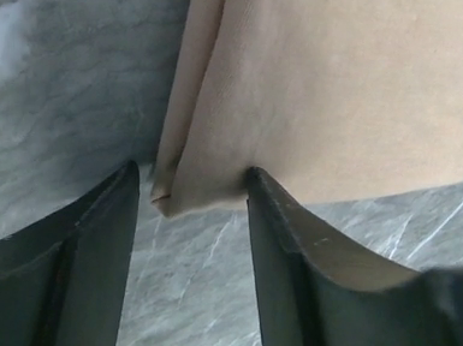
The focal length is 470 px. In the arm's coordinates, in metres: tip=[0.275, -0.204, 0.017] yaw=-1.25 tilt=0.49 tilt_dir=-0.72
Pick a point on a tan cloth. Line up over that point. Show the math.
Tan cloth: at (392, 16)
Going straight down, the gripper lands at: (191, 176)
Error right in the picture ≈ 0.067 m
Error up in the picture ≈ 0.043 m
Picture right, in the arm's axes = (cos(yaw), sin(yaw)) = (cos(-1.25), sin(-1.25)) = (0.315, -0.949)
Picture up, in the arm's axes = (-sin(yaw), cos(yaw)) = (0.949, 0.315)
Move = error right · picture right + error up · picture up = 0.067 · (0.315, -0.949) + 0.043 · (0.949, 0.315) = (0.062, -0.050) m
Target = tip + move = (0.275, -0.204) + (0.062, -0.050) = (0.337, -0.254) m
Length of the move = √(0.062² + (-0.050)²) = 0.080 m
Lined up before moving (within 0.02 m)? 0.080 ≥ 0.02, so no
